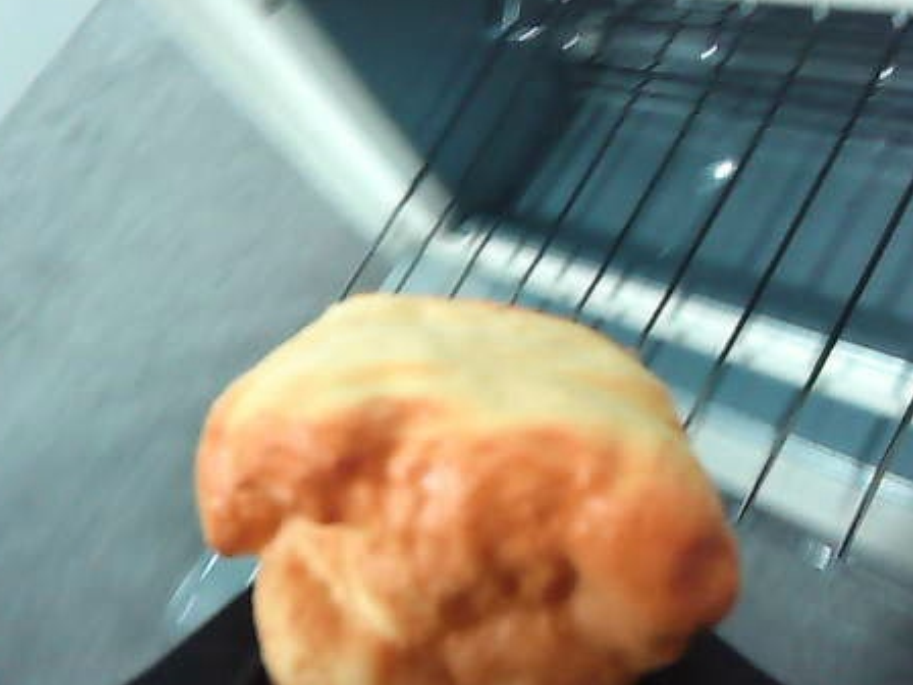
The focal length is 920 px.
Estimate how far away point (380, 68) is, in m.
0.319
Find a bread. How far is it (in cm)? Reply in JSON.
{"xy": [471, 496], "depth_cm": 7.5}
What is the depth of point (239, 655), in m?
0.088
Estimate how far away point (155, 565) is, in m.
0.412
